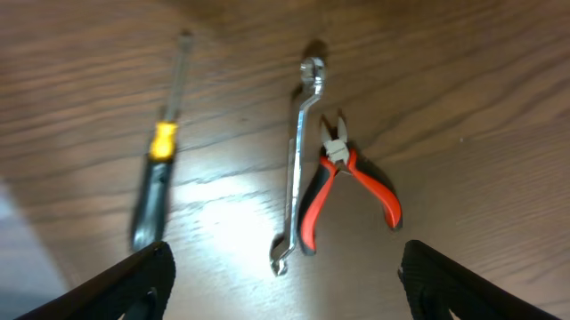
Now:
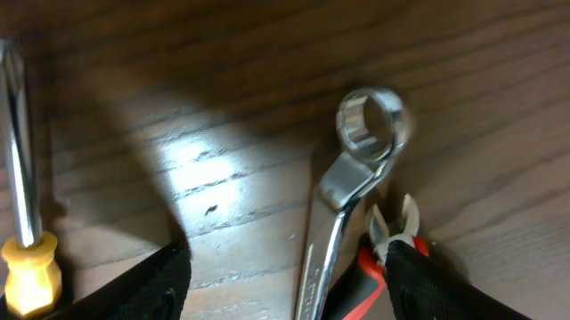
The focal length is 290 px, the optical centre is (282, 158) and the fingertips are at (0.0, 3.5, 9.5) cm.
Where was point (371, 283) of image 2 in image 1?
[326, 172]
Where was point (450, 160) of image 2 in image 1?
[361, 103]
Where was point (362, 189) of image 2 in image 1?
[311, 101]
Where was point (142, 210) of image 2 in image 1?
[211, 117]
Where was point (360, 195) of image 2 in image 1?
[310, 103]
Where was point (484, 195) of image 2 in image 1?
[389, 127]
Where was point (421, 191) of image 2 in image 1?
[348, 120]
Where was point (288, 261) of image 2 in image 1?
[281, 161]
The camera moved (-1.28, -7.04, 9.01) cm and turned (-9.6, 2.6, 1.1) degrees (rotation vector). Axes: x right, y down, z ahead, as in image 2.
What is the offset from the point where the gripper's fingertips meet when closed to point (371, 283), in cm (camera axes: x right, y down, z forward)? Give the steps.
Same point in image 1: (326, 172)
Lens distortion: small
With the camera's turn undone = (326, 172) rotated by (9.6, -2.6, -1.1) degrees = (313, 123)
Shift in y = 123 − 283 = -160 px
Pixels from centre = 123 − 158 = -35 px
Depth = (focal length × move down − pixels from centre × move ahead) / shift = (290 × (-7.04) − (-35) × 9.01) / (-160) = (-2041.6 − (-315.35)) / (-160) = -1726.25 / (-160) = 10.8 cm
Right of the camera = (x − centre x) × depth / focal length = (371 − 282) × 10.8 / 290 = 3.3 cm
Down from the camera = (y − centre y) × depth / focal length = (283 − 158) × 10.8 / 290 = 4.7 cm
Offset = (right, down, depth) − fingertips = (3.3, 4.7, 10.8) − (0.0, 3.5, 9.5) = (3.3, 1.2, 1.3) cm
Between the fingers? maybe
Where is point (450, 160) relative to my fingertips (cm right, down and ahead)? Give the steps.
Same point in image 1: (361, 103)
Lens distortion: small
With the camera's turn undone = (361, 103) rotated by (9.6, -2.6, -1.1) degrees = (349, 50)
Shift in y = 50 − 160 = -110 px
Pixels from centre = 50 − 158 = -108 px
Depth = (focal length × move down − pixels from centre × move ahead) / shift = (290 × (-7.04) − (-108) × 9.01) / (-110) = (-2041.6 − (-973.08)) / (-110) = -1068.52 / (-110) = 9.7 cm
Right of the camera = (x − centre x) × depth / focal length = (450 − 282) × 9.7 / 290 = 5.6 cm
Down from the camera = (y − centre y) × depth / focal length = (160 − 158) × 9.7 / 290 = 0.1 cm
Offset = (right, down, depth) − fingertips = (5.6, 0.1, 9.7) − (0.0, 3.5, 9.5) = (5.6, -3.4, 0.2) cm
Between the fingers? no
